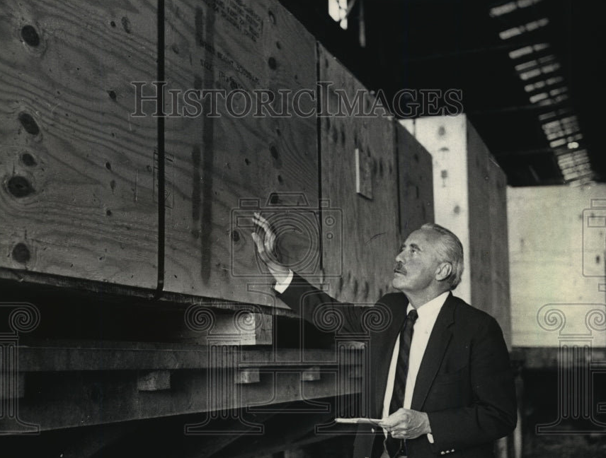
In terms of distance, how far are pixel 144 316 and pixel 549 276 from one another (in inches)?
339

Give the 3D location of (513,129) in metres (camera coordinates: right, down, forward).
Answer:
(4.23, -2.00, 17.56)

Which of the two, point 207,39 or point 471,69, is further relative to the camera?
point 471,69

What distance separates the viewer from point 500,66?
44.5 feet

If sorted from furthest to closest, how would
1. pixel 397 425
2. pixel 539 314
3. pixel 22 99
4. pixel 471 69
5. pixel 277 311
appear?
pixel 471 69 > pixel 539 314 > pixel 277 311 > pixel 397 425 > pixel 22 99

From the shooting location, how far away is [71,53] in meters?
2.35

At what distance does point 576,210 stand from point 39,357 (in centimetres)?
1002

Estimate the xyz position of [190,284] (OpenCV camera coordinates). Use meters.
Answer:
(-0.37, 0.18, 2.88)

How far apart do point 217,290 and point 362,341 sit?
109 centimetres

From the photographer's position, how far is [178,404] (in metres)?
2.90

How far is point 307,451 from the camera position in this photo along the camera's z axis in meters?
7.90

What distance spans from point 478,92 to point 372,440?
12188 mm

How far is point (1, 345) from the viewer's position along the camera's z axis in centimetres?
204

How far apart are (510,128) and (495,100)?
7.59ft

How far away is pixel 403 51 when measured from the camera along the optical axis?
11859 millimetres

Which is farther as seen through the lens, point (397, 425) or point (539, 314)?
point (539, 314)

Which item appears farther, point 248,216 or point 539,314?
point 539,314

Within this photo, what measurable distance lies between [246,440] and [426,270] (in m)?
2.18

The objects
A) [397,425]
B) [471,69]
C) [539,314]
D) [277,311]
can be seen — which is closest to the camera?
[397,425]

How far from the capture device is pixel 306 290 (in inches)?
140

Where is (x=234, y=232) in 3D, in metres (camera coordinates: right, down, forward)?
(-0.26, 0.01, 3.25)

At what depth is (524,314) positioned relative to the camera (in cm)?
1106

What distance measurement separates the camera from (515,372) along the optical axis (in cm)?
979
